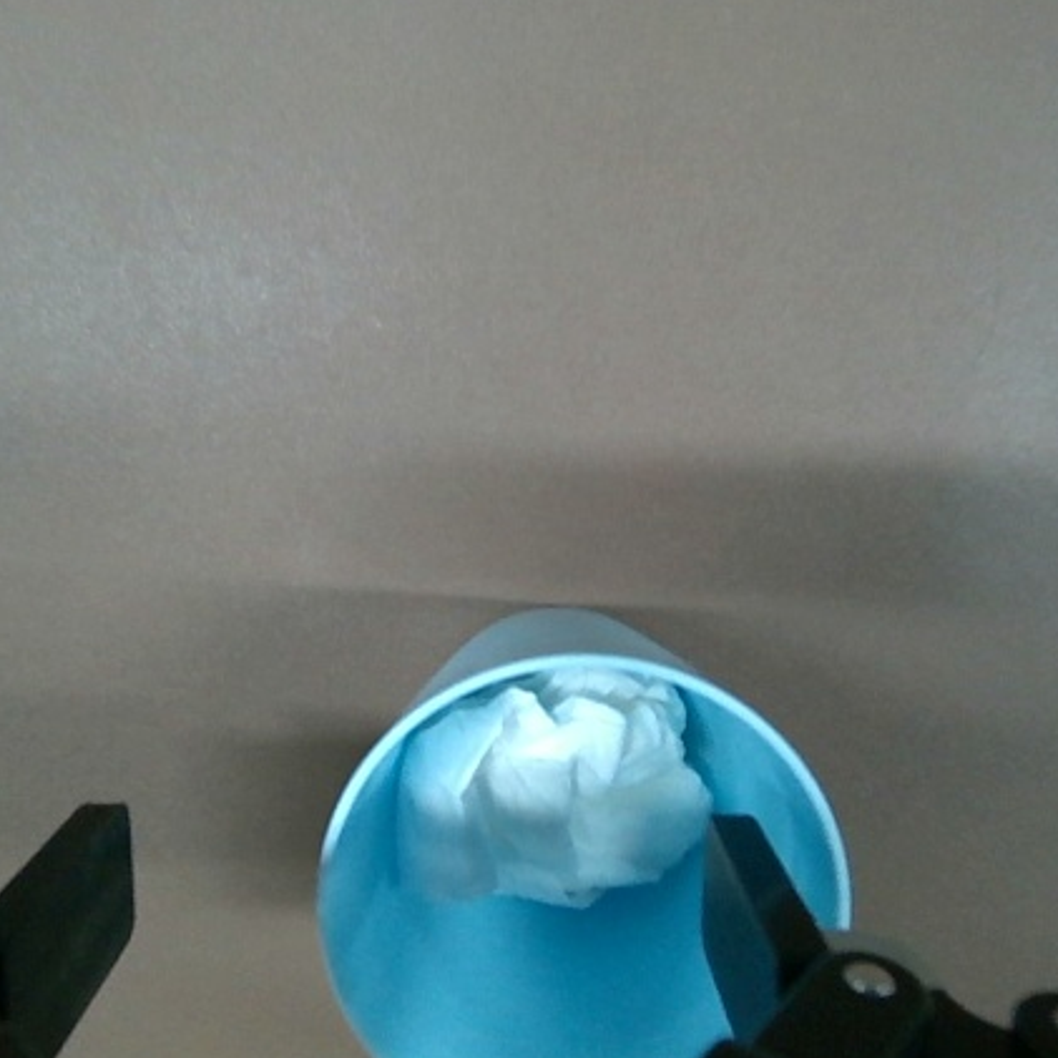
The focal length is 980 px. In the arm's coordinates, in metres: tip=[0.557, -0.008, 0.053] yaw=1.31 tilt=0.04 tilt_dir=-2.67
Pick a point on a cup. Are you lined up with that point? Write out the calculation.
Cup: at (486, 991)
Spot straight below the gripper: (429, 819)
Gap right in the image ≈ 0.010 m
Gap up in the image ≈ -0.027 m
Image right, in the arm's axes = (cos(yaw), sin(yaw)) = (cos(1.31), sin(1.31)) = (0.258, 0.966)
Image up, in the arm's axes = (-sin(yaw), cos(yaw)) = (-0.966, 0.258)
Move = gap right · image right + gap up · image up = 0.010 · (0.258, 0.966) + (-0.027) · (-0.966, 0.258) = (0.029, 0.003) m
Target = tip + move = (0.557, -0.008) + (0.029, 0.003) = (0.586, -0.005) m
Length of the move = √(0.029² + 0.003²) = 0.029 m
Lined up (within 0.02 m)? 0.029 ≥ 0.02, so no
